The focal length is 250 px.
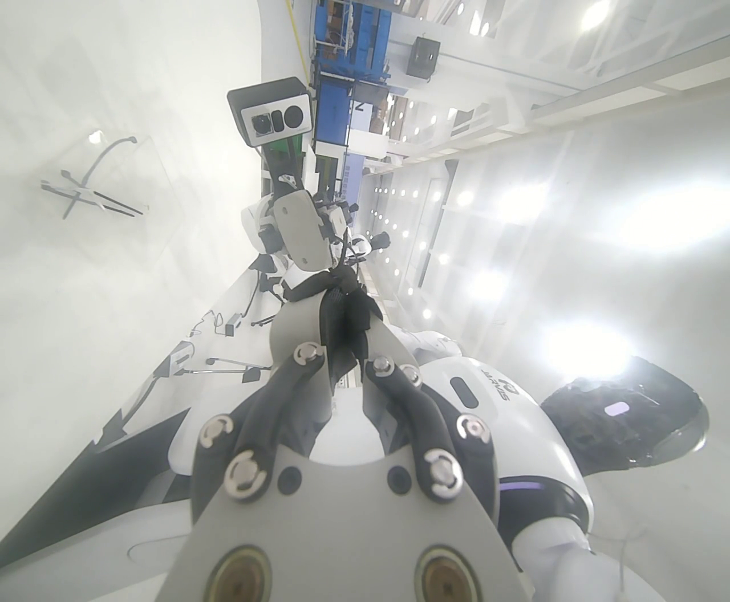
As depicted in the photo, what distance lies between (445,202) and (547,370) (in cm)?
420.3

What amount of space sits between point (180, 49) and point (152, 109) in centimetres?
10.9

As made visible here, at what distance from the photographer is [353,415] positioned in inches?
16.69

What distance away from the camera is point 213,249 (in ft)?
1.63

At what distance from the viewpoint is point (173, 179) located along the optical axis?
35.2cm

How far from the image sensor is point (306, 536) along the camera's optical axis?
50 mm

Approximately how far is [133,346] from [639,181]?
5.18 m

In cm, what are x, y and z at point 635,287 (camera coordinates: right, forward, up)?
(363.8, 325.5, 14.8)

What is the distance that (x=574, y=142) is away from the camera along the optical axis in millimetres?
3906

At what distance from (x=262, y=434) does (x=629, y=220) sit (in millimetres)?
5019

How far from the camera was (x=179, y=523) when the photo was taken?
333 mm

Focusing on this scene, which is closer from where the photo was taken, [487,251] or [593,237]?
[593,237]

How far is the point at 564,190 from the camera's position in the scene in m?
4.01

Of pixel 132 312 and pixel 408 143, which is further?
pixel 408 143

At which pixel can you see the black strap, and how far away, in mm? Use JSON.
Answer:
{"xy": [341, 325], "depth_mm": 131}

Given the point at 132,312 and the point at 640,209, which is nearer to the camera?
the point at 132,312

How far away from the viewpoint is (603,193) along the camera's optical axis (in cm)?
357.4

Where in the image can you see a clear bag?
(97, 188)

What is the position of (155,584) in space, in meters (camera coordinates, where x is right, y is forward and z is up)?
(-0.287, 0.374, -0.419)
